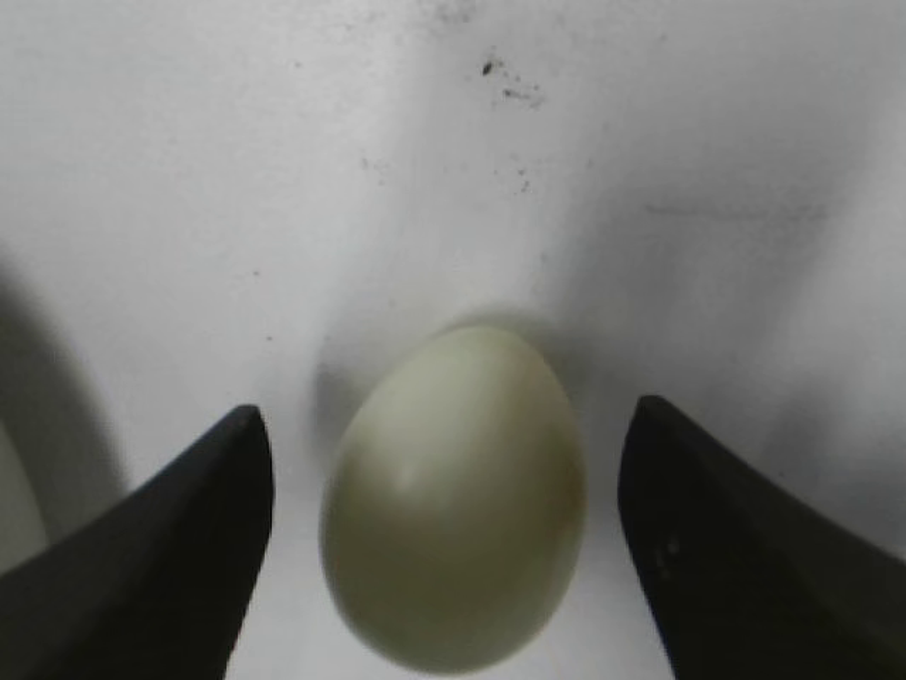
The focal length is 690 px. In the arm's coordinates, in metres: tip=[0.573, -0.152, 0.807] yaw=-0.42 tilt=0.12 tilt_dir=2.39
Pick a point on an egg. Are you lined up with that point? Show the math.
Egg: at (453, 495)
Where the gripper would land: (449, 460)
Offset right in the image: about 0.002 m
Offset up in the image: about 0.003 m
Image right, in the arm's axes = (cos(yaw), sin(yaw)) = (cos(-0.42), sin(-0.42)) = (0.913, -0.408)
Image up, in the arm's axes = (-sin(yaw), cos(yaw)) = (0.408, 0.913)
Move = offset right * image right + offset up * image up = 0.002 * (0.913, -0.408) + 0.003 * (0.408, 0.913) = (0.003, 0.002) m
New position = tip + move = (0.573, -0.152) + (0.003, 0.002) = (0.576, -0.150) m
Distance to move = sqrt(0.003^2 + 0.002^2) = 0.004 m
Lined up (within 0.02 m)? 0.004 < 0.02, so yes
